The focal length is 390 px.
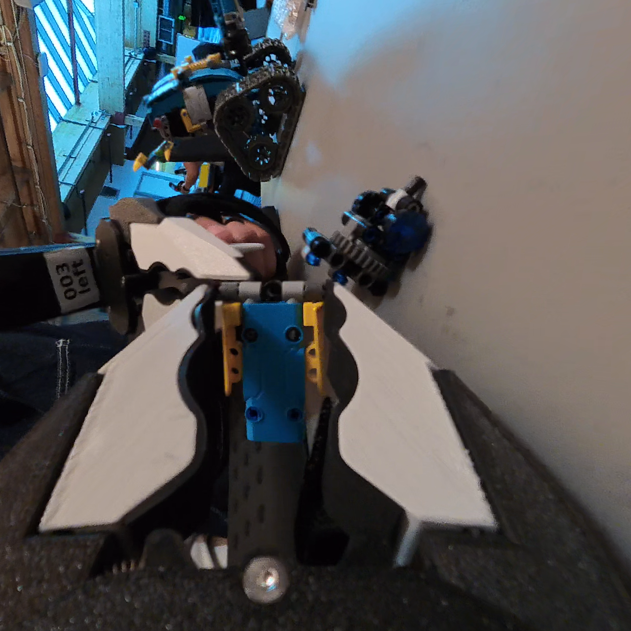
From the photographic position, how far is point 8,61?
4.166 meters

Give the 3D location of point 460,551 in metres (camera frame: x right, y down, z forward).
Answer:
(0.021, 0.035, 0.060)

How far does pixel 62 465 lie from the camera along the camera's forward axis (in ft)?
0.213

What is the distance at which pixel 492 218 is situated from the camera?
127 mm

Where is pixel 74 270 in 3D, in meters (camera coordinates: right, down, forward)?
(-0.157, -0.028, 0.237)

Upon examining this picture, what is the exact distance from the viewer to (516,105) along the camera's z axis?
0.126 metres

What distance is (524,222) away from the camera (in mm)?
115

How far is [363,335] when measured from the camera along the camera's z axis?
0.350 ft

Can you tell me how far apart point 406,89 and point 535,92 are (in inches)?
3.51

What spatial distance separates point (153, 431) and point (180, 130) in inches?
17.86

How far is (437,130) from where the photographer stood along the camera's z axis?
16.3 cm

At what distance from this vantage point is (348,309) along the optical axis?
4.61 inches

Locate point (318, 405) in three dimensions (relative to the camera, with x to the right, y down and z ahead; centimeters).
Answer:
(-0.1, 5.2, 22.5)

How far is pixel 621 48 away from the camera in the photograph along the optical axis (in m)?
0.099

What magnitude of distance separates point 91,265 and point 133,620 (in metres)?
0.252

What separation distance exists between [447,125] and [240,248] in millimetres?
103
